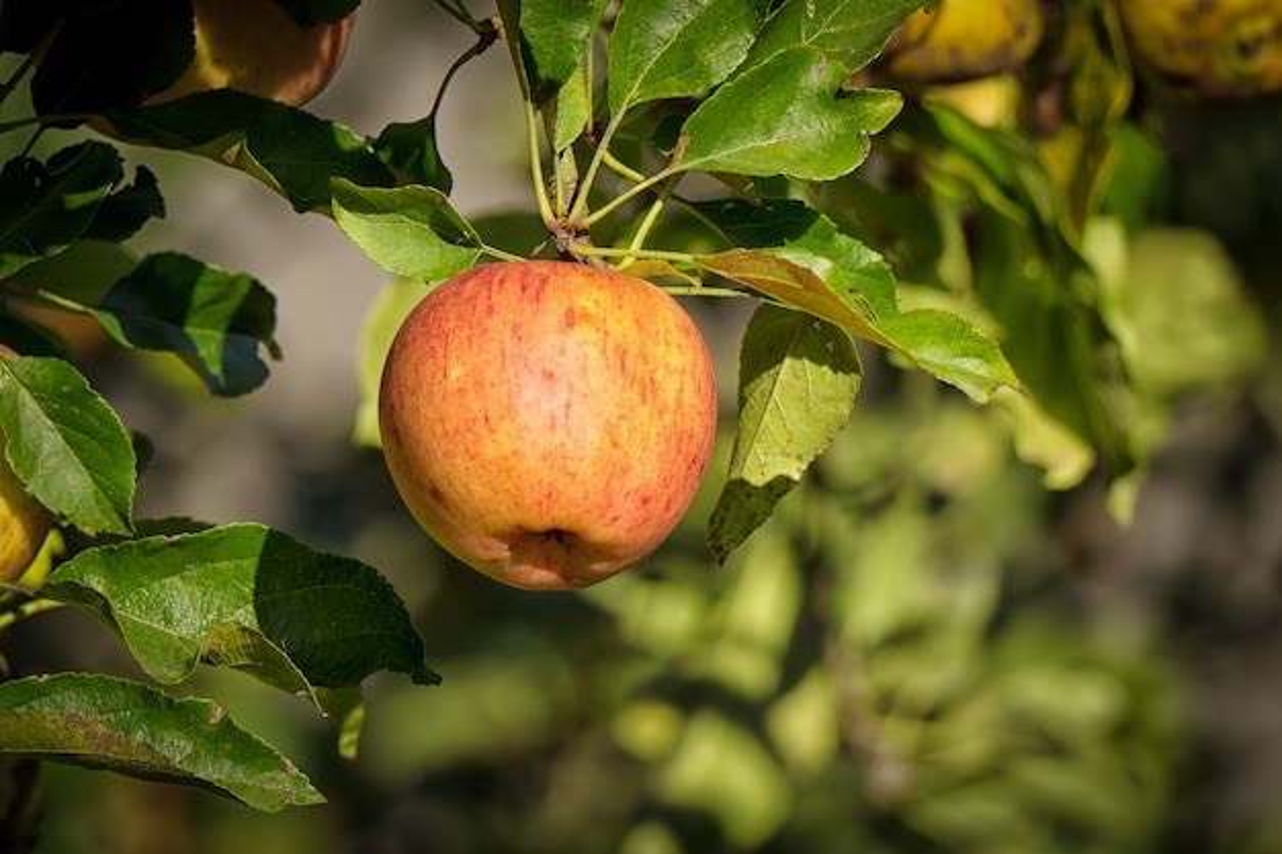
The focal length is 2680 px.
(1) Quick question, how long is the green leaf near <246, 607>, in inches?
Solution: About 3.2 in, I think.
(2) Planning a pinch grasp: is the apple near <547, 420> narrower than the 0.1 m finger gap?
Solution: yes
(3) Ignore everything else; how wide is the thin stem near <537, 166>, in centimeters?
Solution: Best guess: 0.2 cm.
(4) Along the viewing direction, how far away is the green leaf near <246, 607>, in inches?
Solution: About 22.7 in from the camera.
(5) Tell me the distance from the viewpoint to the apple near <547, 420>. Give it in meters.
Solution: Approximately 0.560 m.
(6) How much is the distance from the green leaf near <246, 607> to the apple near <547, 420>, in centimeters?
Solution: About 7.9 cm apart.
